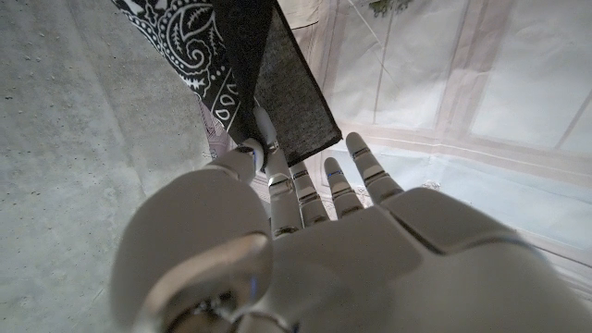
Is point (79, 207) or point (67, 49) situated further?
point (79, 207)

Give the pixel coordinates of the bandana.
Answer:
[213,46]

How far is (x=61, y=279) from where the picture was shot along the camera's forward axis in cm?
62.8

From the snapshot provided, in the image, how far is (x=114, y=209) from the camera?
2.298 feet

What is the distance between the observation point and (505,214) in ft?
0.96

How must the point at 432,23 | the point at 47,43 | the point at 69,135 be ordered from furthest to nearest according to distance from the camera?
the point at 69,135 → the point at 47,43 → the point at 432,23

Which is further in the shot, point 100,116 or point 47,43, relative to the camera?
point 100,116

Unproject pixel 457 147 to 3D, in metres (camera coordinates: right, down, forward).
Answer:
(0.227, -0.031, 0.282)

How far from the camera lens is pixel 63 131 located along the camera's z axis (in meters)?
0.56

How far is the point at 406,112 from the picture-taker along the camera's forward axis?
0.962ft

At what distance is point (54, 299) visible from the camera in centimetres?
62.6

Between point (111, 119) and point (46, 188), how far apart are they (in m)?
0.23

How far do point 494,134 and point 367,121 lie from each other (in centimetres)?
15.2

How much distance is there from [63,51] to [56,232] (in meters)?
0.46

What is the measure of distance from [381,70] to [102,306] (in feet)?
3.61

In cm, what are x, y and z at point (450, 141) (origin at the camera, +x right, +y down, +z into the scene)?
(21.9, -3.9, 28.2)

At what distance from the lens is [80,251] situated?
65.2 cm

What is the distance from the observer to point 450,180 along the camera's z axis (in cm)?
31.6
